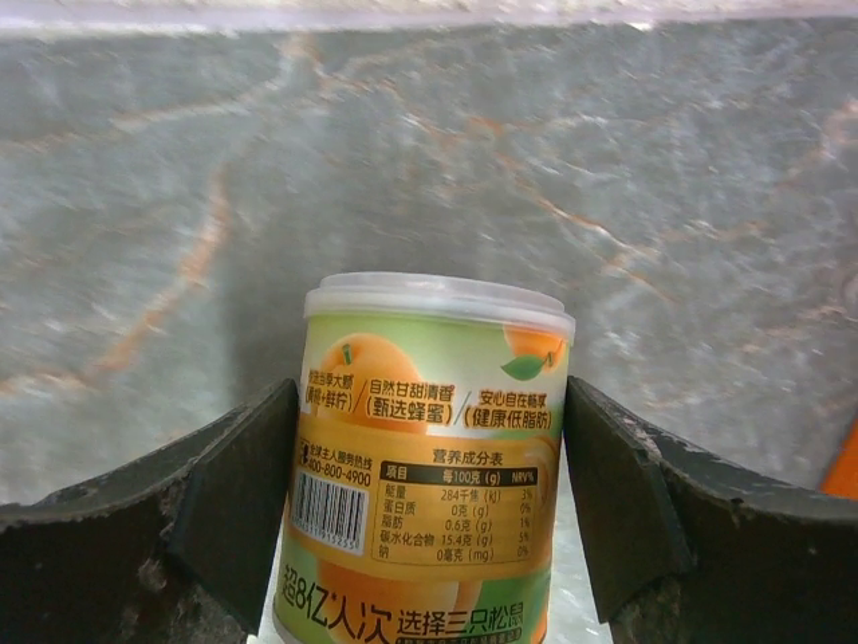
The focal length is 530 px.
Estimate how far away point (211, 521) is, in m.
0.090
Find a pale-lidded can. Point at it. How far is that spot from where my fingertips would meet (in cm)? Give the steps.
Where the fingertips would meet: pixel (428, 389), depth ~ 14.9 cm
Pale-lidded can: pixel (418, 522), depth ~ 10.7 cm
Forward = object depth - fingertip depth = 10.7 - 14.9 = -4.2 cm
Right of the fingertips ~ -0.1 cm
Down from the fingertips ~ 2.2 cm
Straight-line distance = sqrt(forward**2 + right**2 + down**2) = sqrt((-4.2)**2 + (-0.1)**2 + 2.2**2) = 4.7 cm
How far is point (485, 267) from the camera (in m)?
0.195
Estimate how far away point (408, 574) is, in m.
0.105
